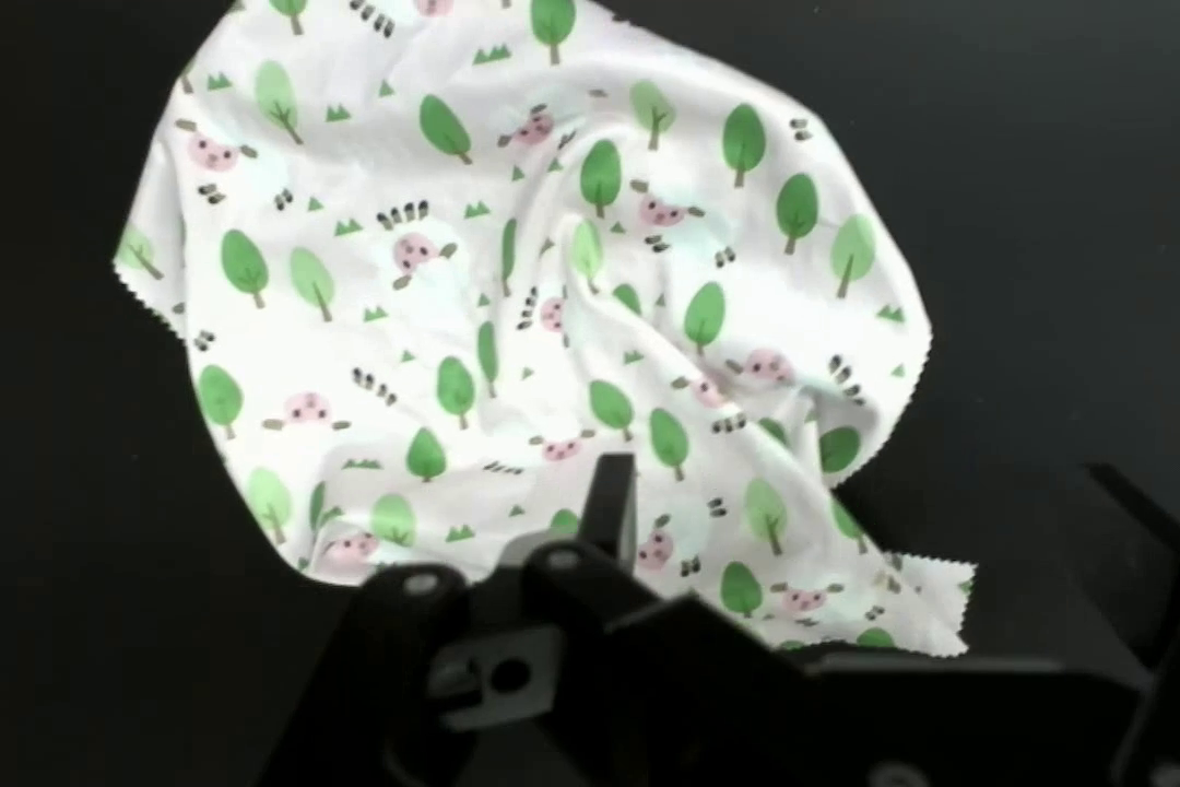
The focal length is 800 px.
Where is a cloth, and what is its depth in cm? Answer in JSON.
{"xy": [507, 249], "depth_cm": 24.8}
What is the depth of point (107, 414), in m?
0.277
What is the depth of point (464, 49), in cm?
22.9
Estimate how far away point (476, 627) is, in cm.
10.9
